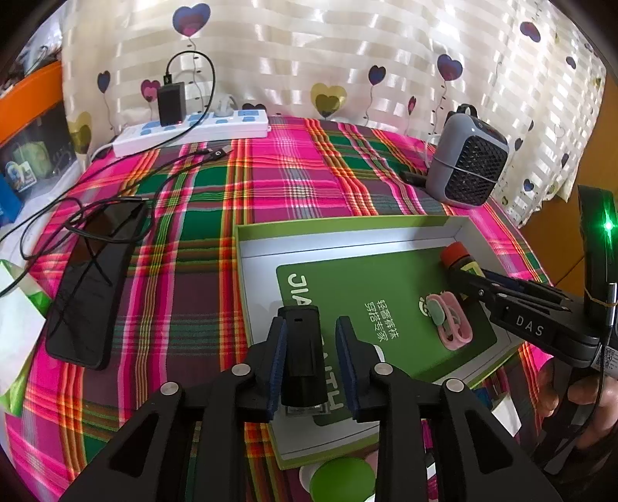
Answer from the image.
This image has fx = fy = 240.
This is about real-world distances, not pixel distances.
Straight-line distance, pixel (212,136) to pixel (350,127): 263 mm.
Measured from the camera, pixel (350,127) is 407 mm away.
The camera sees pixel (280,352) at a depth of 91 mm.
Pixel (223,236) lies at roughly 189 mm from the camera.
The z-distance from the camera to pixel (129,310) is 136 mm.
